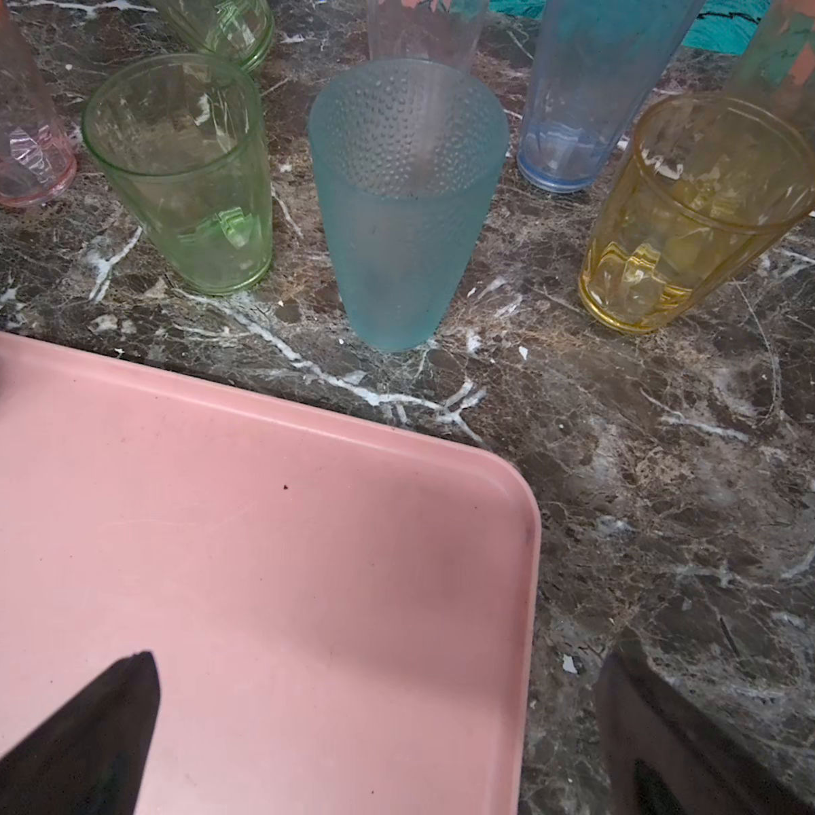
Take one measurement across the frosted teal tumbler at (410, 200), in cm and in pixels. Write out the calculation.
Actual size: about 7.1 cm
Opposite edges: (322, 217), (495, 185)
Size in pixels = sqrt((495 - 322)^2 + (217 - 185)^2) = 176 px
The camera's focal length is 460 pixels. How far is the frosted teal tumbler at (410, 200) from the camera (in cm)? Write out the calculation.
Distance from the camera = focal length * actual size / size in pixels = 460 * 7.1 / 176 = 18.6 cm
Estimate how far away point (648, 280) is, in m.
0.238
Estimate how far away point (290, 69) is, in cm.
37.5
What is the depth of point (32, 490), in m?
0.237
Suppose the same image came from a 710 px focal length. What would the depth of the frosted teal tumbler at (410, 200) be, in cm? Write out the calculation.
Distance from the camera = focal length * actual size / size in pixels = 710 * 7.1 / 176 = 28.6 cm
